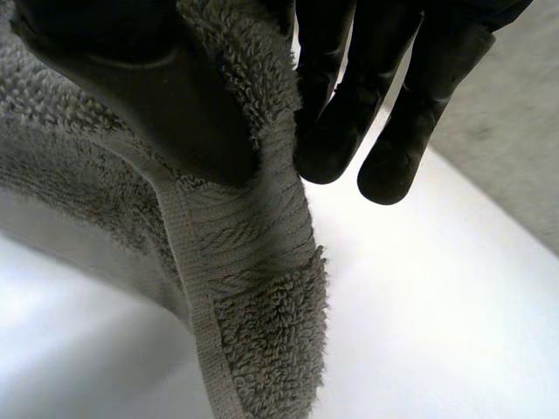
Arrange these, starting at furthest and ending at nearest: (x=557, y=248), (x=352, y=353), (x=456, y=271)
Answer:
(x=557, y=248) → (x=456, y=271) → (x=352, y=353)

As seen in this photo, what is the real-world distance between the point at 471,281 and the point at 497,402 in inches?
5.22

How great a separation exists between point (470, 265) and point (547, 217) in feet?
0.81

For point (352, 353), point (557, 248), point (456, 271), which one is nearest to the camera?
point (352, 353)

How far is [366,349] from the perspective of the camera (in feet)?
0.92

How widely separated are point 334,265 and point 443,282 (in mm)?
138

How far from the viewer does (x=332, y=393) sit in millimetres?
249

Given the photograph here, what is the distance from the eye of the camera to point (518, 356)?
0.35 m

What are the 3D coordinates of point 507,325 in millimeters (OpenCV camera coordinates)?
(252, 130, 372)

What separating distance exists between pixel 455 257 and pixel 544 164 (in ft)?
0.88

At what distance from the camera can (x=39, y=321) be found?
21.1 centimetres

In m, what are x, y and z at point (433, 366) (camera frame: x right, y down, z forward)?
(0.137, 0.139, 0.297)

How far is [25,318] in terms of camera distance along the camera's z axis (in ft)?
0.69

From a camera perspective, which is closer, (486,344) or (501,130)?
(486,344)

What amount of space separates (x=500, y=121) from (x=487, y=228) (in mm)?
185

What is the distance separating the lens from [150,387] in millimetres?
211

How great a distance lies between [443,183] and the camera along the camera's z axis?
541 mm

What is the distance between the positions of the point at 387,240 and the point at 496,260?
18.8cm

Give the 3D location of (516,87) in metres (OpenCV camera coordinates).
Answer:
(0.375, -0.186, 0.532)

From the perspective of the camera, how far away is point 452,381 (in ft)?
0.97

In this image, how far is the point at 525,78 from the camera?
0.52m

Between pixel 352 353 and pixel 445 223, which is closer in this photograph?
pixel 352 353

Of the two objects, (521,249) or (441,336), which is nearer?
(441,336)
